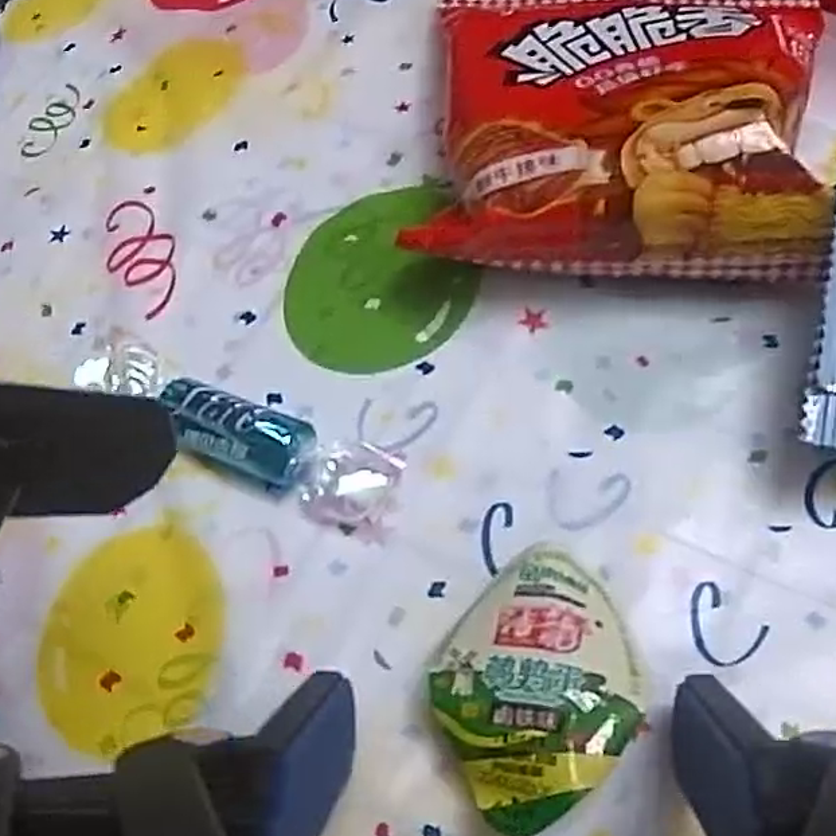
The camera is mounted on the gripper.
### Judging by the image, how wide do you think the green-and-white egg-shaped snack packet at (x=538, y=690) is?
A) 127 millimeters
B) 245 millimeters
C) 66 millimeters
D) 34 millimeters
D

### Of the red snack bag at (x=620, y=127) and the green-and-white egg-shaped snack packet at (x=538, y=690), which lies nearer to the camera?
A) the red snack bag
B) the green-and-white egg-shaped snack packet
B

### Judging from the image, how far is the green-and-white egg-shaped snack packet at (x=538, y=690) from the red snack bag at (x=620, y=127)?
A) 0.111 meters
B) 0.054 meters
A

